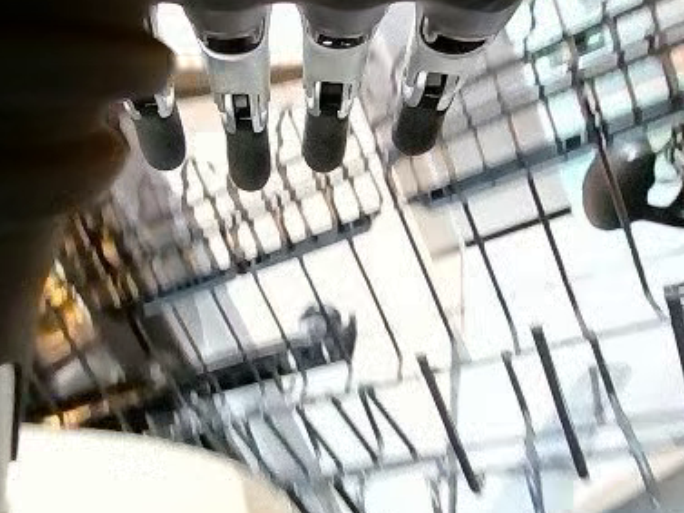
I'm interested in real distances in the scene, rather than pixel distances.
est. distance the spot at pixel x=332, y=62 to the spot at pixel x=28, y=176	13.3 centimeters
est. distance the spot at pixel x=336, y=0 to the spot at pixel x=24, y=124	7.1 centimeters
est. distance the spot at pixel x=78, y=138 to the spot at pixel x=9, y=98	0.8 centimeters
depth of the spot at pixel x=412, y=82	16.9 centimeters
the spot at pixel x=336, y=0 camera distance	10.1 centimeters
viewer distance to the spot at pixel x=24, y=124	4.1 centimeters
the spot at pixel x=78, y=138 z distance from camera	4.7 centimeters
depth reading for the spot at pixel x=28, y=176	4.2 centimeters
